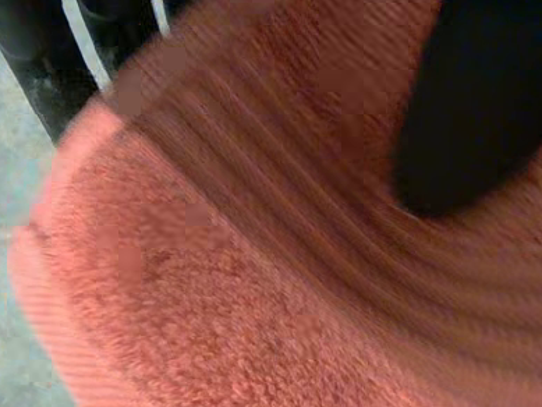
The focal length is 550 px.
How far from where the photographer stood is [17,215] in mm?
491

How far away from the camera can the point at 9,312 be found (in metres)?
0.496

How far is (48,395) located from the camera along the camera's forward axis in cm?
51.2

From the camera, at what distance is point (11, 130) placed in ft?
1.589

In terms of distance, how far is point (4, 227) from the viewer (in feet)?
1.605

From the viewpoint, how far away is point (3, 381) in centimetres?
50.0
